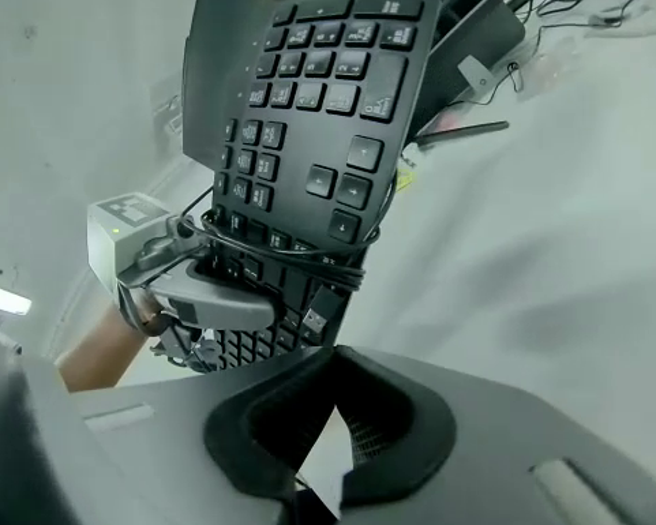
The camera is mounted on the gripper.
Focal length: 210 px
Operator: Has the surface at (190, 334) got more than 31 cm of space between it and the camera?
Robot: No.
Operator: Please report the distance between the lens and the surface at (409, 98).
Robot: Approximately 7.1 cm.
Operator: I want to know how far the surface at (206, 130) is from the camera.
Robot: Approximately 35.9 cm.
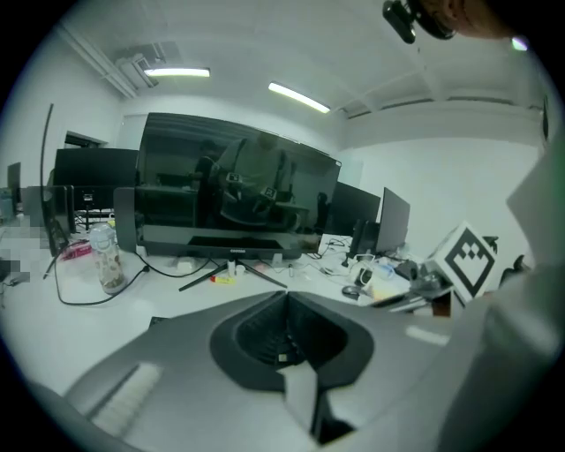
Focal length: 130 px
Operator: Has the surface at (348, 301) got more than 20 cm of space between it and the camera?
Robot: Yes.
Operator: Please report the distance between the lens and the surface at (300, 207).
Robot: Approximately 42.8 cm.
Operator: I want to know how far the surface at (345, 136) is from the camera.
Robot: Approximately 296.8 cm.
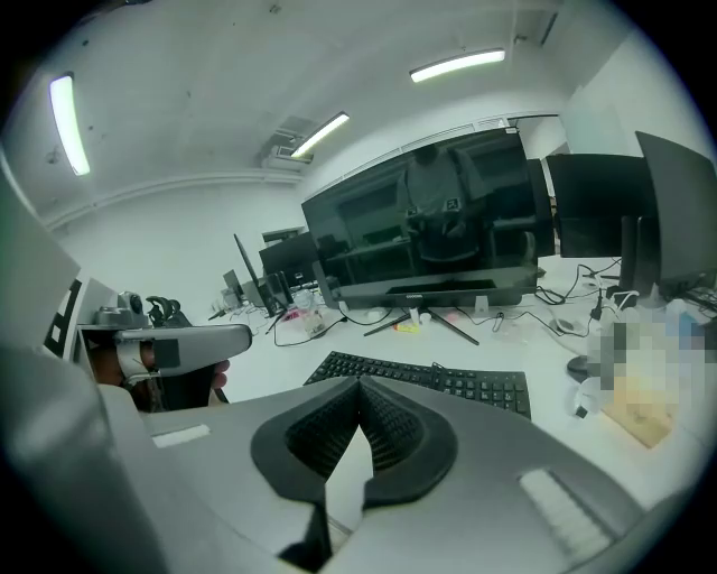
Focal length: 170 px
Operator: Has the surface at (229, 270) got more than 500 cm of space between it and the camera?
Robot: No.
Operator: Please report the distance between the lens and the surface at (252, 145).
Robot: Approximately 219.4 cm.
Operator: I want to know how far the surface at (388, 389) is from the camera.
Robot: Approximately 8.4 cm.
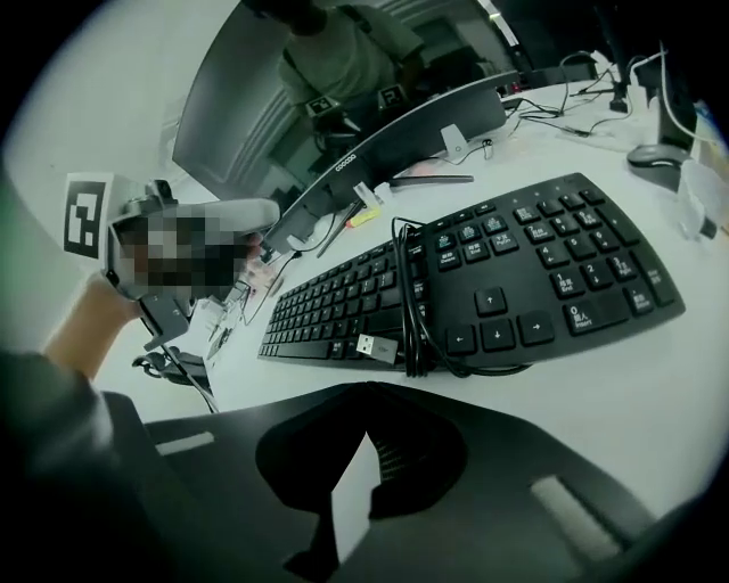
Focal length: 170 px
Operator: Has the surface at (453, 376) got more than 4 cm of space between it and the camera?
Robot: Yes.
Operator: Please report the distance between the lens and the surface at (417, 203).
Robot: Approximately 24.3 cm.
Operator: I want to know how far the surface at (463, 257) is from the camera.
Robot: Approximately 10.7 cm.
